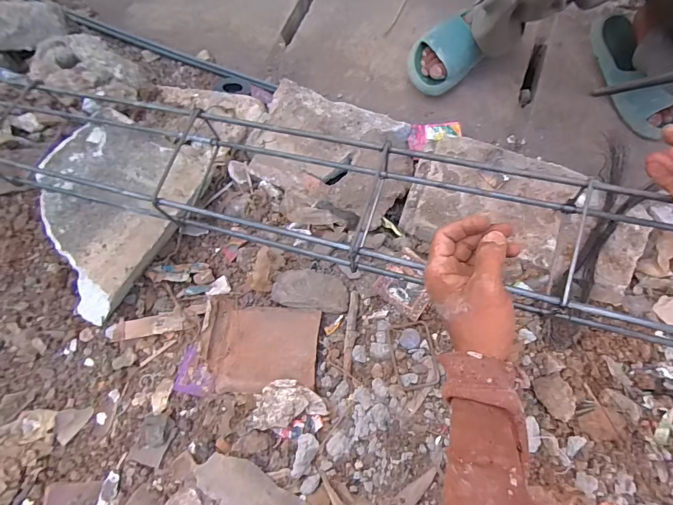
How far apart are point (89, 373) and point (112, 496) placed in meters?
0.17

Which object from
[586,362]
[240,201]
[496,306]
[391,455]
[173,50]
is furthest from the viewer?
[173,50]

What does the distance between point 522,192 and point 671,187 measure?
303 millimetres

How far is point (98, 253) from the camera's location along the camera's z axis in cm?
57.8

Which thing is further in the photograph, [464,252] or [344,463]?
[344,463]

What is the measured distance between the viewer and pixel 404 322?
1.864 feet

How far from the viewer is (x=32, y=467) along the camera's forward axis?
0.55 metres

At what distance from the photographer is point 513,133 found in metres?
0.82

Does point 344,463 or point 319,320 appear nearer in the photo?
point 344,463

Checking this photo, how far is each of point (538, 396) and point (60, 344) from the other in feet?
2.33

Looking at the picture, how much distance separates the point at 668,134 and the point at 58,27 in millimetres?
1160

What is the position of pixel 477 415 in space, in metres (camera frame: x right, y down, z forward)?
(0.105, 0.121, 0.272)

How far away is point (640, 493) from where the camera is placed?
0.44 metres

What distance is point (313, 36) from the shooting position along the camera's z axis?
981mm

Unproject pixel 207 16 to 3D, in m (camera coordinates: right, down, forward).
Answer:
(-0.339, -0.626, 1.034)

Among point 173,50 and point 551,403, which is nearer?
point 551,403

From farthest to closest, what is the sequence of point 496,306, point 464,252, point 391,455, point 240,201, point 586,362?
point 240,201 → point 586,362 → point 391,455 → point 464,252 → point 496,306

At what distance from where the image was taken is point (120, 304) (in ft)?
2.06

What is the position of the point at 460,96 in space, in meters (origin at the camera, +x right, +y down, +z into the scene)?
(0.294, -0.366, 0.868)

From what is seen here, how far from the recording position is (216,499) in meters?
0.51

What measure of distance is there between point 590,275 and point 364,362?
1.200 ft

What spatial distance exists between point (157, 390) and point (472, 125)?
0.79 meters

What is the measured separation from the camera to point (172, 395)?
56.4 cm
